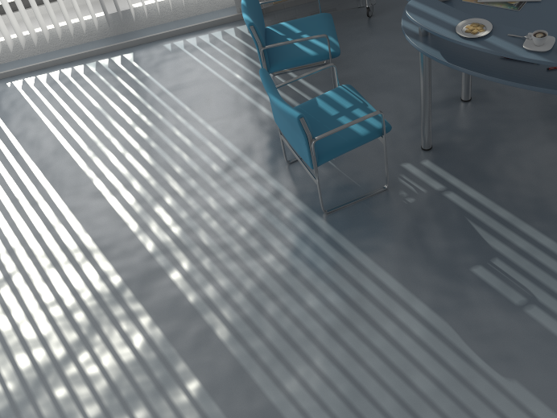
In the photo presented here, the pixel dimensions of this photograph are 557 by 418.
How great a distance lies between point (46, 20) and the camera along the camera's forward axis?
224 inches

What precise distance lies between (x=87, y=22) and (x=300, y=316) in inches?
131

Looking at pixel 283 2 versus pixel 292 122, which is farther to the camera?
pixel 283 2

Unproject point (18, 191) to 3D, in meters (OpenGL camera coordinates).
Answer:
(-1.68, 0.12, -4.52)

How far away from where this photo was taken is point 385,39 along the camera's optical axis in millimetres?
5023

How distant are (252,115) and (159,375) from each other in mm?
1957

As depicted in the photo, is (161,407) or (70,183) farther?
(70,183)

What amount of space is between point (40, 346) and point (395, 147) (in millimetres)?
2274

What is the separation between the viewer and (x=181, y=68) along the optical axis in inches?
205

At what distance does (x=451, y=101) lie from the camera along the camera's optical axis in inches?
175

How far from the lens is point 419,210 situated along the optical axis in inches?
152

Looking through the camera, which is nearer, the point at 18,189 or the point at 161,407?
the point at 161,407

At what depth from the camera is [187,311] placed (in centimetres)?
362

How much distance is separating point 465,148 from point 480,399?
5.18 feet

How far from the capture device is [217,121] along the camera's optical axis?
15.4 feet

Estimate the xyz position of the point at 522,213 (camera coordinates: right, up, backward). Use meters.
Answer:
(1.24, -0.02, -3.73)

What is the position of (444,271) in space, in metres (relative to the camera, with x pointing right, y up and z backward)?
(0.81, -0.30, -3.55)

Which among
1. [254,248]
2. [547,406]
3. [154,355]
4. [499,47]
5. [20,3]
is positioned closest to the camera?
[547,406]

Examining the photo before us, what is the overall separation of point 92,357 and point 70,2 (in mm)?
3407

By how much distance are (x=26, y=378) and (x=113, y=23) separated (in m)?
3.17

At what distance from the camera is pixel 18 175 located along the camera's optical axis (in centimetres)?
464

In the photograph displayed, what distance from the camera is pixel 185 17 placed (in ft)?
18.7

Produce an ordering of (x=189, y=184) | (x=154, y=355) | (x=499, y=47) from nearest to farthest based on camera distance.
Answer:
(x=499, y=47) → (x=154, y=355) → (x=189, y=184)
